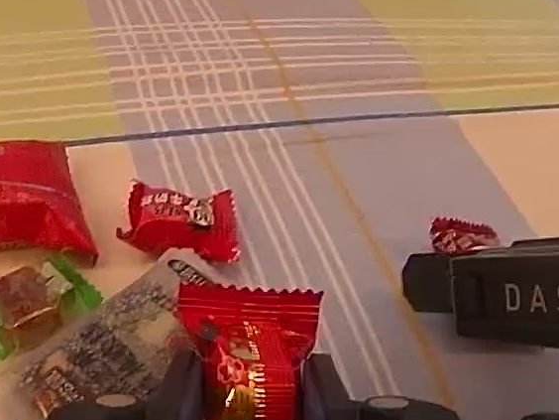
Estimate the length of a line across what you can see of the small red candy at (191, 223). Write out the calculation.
Real size ≈ 3.7 cm
Edges: (126, 218), (237, 228)
Apparent size = √((237 - 126)² + (228 - 218)²) = 111 px
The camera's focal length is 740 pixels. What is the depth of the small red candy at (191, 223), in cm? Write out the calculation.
Depth = focal length × real size / apparent size = 740 × 3.7 / 111 = 24.7 cm
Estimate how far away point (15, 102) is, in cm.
29.4
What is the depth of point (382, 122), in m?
0.321
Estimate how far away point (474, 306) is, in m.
0.165
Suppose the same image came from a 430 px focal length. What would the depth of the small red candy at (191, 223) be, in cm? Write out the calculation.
Depth = focal length × real size / apparent size = 430 × 3.7 / 111 = 14.3 cm
